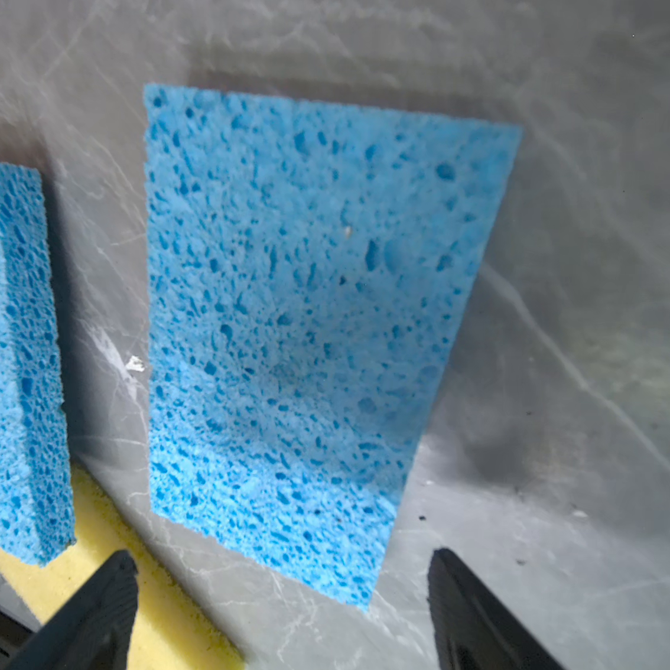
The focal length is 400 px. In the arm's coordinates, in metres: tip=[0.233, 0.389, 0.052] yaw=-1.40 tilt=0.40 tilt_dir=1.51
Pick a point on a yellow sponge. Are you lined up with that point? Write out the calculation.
Yellow sponge: pixel (186, 666)
Spot straight below the gripper: (305, 508)
Error right in the picture ≈ -0.046 m
Error up in the picture ≈ -0.086 m
Picture right, in the arm's axes = (cos(yaw), sin(yaw)) = (cos(-1.40), sin(-1.40)) = (0.170, -0.985)
Picture up, in the arm's axes = (-sin(yaw), cos(yaw)) = (0.985, 0.170)
Move = error right × picture right + error up × picture up = -0.046 × (0.170, -0.985) + (-0.086) × (0.985, 0.170) = (-0.093, 0.031) m
Goal = tip + move = (0.233, 0.389) + (-0.093, 0.031) = (0.140, 0.420) m
Length of the move = √((-0.093)² + 0.031²) = 0.098 m
Lined up (within 0.02 m)? 0.098 ≥ 0.02, so no
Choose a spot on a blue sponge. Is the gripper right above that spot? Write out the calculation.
Blue sponge: pixel (324, 210)
Spot straight below the gripper: (305, 508)
Error right in the picture ≈ 0.002 m
Error up in the picture ≈ 0.076 m
Picture right, in the arm's axes = (cos(yaw), sin(yaw)) = (cos(-1.40), sin(-1.40)) = (0.170, -0.985)
Picture up, in the arm's axes = (-sin(yaw), cos(yaw)) = (0.985, 0.170)
Move = error right × picture right + error up × picture up = 0.002 × (0.170, -0.985) + 0.076 × (0.985, 0.170) = (0.075, 0.011) m
Goal = tip + move = (0.233, 0.389) + (0.075, 0.011) = (0.308, 0.400) m
Length of the move = √(0.075² + 0.011²) = 0.076 m
Lined up (within 0.02 m)? 0.076 ≥ 0.02, so no
